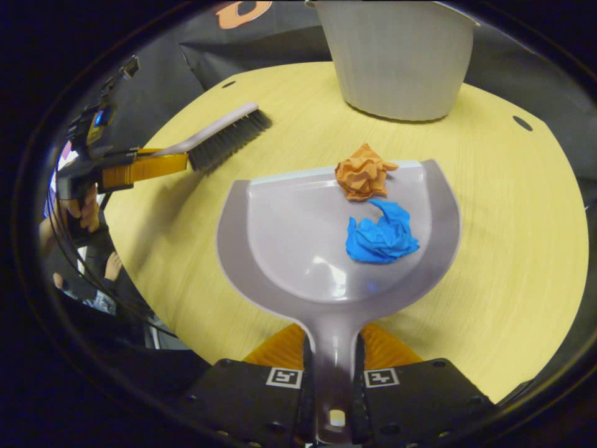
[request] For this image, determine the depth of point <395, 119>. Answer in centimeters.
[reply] ~23.2 centimeters
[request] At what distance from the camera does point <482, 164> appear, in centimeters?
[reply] ~16.6 centimeters
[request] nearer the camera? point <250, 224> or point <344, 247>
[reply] point <344, 247>
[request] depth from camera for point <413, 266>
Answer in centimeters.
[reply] ~14.0 centimeters
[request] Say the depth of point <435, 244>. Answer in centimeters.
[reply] ~13.3 centimeters
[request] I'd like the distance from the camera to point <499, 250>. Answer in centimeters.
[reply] ~12.5 centimeters
